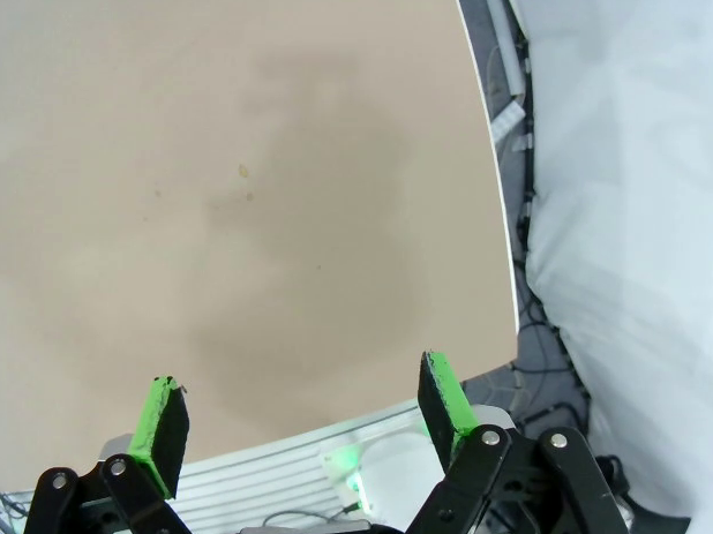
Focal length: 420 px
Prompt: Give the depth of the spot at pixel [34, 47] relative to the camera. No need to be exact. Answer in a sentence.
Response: From the viewpoint of this photo, the spot at pixel [34, 47] is 283 mm away.

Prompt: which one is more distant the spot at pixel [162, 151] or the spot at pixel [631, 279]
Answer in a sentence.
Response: Out of the spot at pixel [162, 151] and the spot at pixel [631, 279], the one further from the camera is the spot at pixel [631, 279].

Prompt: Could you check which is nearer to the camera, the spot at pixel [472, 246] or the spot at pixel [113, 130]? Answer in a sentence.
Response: Between the spot at pixel [472, 246] and the spot at pixel [113, 130], the one more in the foreground is the spot at pixel [113, 130].

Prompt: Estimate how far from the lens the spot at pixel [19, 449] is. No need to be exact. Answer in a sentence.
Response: The spot at pixel [19, 449] appears at a camera distance of 434 mm.

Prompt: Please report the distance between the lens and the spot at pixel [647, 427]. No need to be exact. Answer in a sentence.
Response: Measured from the camera, the spot at pixel [647, 427] is 1041 mm away.

